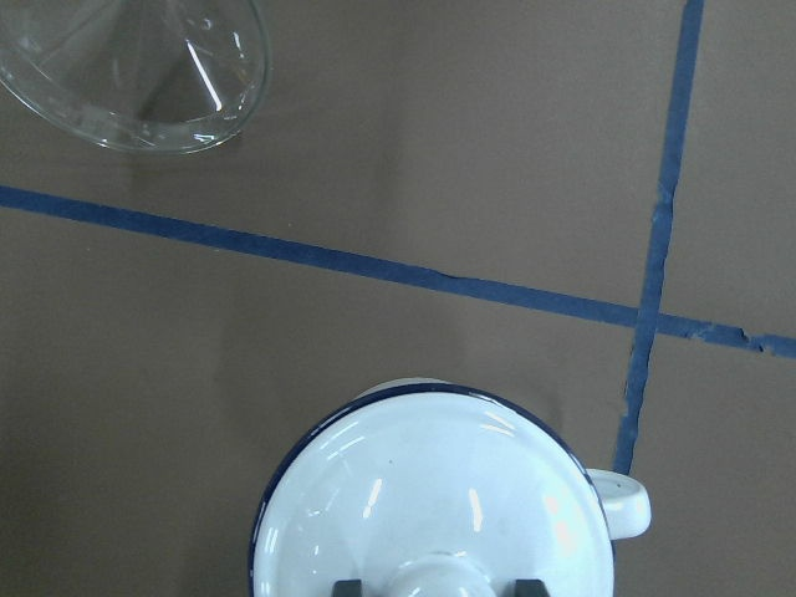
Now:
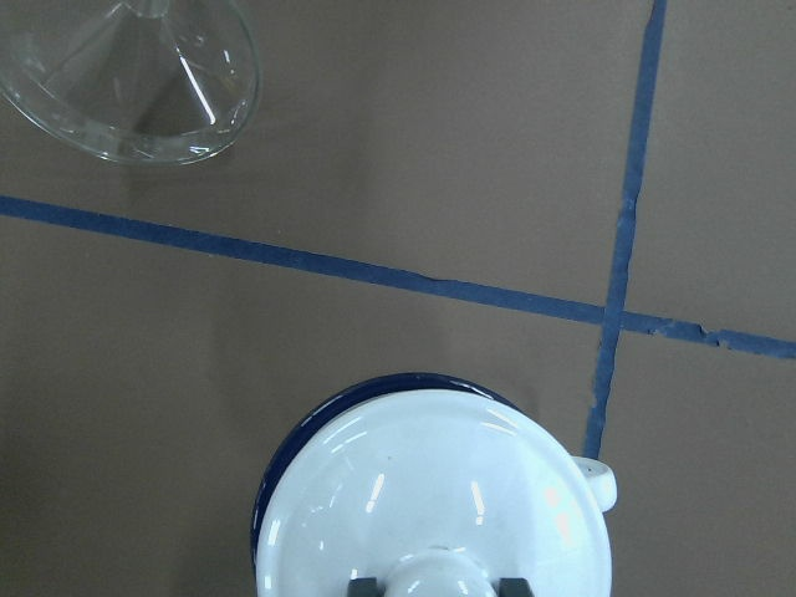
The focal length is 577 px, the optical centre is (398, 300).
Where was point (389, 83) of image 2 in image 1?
[408, 67]
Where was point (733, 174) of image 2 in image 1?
[779, 166]
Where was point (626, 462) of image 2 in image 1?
[660, 477]
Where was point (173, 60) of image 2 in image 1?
[178, 43]
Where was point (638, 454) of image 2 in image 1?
[672, 467]
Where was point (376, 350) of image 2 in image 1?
[391, 352]
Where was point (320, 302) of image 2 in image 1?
[332, 301]
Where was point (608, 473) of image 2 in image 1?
[641, 490]
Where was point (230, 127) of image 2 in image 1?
[237, 113]
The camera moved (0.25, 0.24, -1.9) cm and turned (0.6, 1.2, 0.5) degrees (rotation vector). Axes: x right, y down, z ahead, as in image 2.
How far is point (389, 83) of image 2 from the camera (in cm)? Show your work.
Match in image 1: (408, 67)
Lens distortion: small
Corrected for the turn = (408, 67) rotated by (-0.6, -1.2, -0.5) degrees = (394, 74)
Parallax in y = 74 − 83 = -9 px, too small to triangulate
Depth by eye ≈ 30.3 cm
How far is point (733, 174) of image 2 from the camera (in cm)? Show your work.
Match in image 1: (779, 166)
Lens distortion: small
Corrected for the turn = (779, 166) rotated by (-0.6, -1.2, -0.5) degrees = (760, 171)
Parallax in x = 760 − 733 = 27 px
Pixels from centre = 760 − 398 = 362 px
Depth = (focal length × move right − pixels from centre × move ahead) ÷ parallax = (577 × 0.25 − 362 × (-1.9)) ÷ 27 = (144.25 − (-687.8)) ÷ 27 = 832.05 ÷ 27 = 30.8 cm
